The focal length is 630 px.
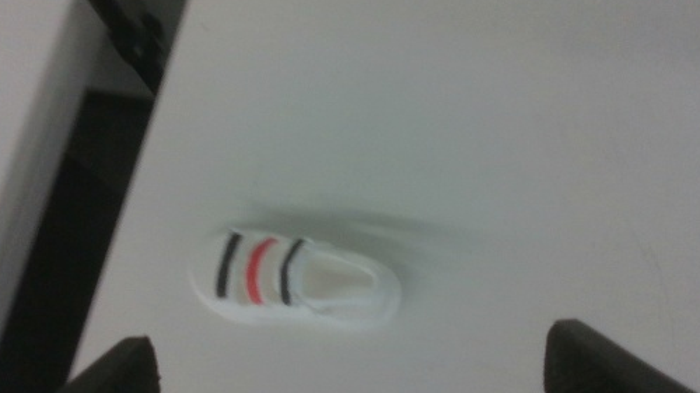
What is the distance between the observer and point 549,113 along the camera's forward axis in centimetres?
43.6

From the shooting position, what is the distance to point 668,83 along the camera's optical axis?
1.438 ft

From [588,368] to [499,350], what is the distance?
29.7 cm

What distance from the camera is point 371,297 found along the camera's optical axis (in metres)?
0.366

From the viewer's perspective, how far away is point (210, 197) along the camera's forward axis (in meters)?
0.427

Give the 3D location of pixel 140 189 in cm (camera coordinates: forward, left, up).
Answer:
(43.3, 14.3, 0.5)

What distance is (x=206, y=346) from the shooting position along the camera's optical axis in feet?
1.289

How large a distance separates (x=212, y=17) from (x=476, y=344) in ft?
0.988

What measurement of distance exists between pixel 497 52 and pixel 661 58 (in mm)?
110

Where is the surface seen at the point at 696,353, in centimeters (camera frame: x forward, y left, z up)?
(37.9, -20.5, -9.3)

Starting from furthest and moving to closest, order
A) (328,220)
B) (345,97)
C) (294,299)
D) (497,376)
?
(345,97)
(328,220)
(497,376)
(294,299)

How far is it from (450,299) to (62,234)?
0.999ft

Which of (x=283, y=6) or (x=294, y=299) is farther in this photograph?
(x=283, y=6)

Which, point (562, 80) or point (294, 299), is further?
point (562, 80)

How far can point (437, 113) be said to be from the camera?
440mm

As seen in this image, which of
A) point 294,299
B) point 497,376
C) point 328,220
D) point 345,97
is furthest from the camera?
point 345,97

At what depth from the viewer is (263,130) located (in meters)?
0.442

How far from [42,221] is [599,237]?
15.94 inches

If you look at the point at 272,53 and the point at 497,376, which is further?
the point at 272,53

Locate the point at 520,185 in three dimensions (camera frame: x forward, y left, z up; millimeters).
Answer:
(420, -112, 7)

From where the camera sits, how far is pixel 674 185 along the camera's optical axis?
41.5cm

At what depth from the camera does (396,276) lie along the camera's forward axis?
403 millimetres

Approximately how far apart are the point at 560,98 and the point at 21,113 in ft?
1.244
